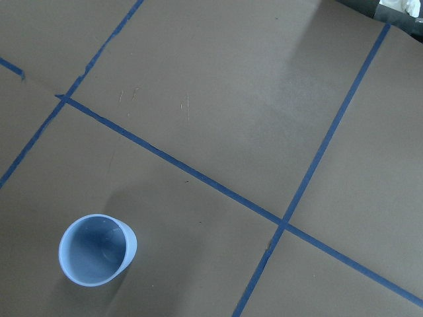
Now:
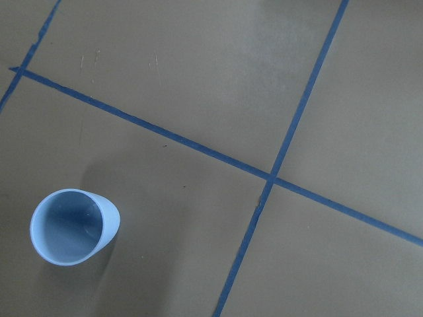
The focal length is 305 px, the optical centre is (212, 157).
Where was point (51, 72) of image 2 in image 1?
[92, 103]
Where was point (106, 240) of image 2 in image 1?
[124, 266]
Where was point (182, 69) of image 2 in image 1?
[210, 113]
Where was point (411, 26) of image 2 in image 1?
out of view
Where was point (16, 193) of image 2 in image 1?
[44, 210]
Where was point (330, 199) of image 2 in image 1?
[338, 250]
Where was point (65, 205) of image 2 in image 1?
[90, 227]
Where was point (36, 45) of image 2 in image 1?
[82, 77]
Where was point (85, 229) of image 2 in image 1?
[103, 253]
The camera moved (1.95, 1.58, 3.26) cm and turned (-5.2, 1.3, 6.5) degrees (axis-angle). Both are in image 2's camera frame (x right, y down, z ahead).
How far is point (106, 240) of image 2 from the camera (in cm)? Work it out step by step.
In image 1: (124, 266)
Lens distortion: small
Without the rotation = (124, 266) rotated by (5.2, -1.3, -6.5) degrees = (130, 246)
Parallax in x = 130 - 106 = 24 px
Pixels from centre = 130 - 212 = -82 px
Depth = (focal length * move right - pixels from centre * move ahead) / parallax = (305 * 1.95 - (-82) * 3.26) / 24 = (594.75 - (-267.32)) / 24 = 862.07 / 24 = 35.9 cm
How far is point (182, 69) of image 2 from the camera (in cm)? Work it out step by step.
In image 1: (210, 113)
Lens distortion: small
Without the rotation = (210, 113) rotated by (5.2, -1.3, -6.5) degrees = (196, 85)
Parallax in y = 85 - 69 = 16 px
Pixels from centre = 85 - 157 = -72 px
Depth = (focal length * move down - pixels from centre * move ahead) / parallax = (305 * 1.58 - (-72) * 3.26) / 16 = (481.9 - (-234.72)) / 16 = 716.62 / 16 = 44.8 cm
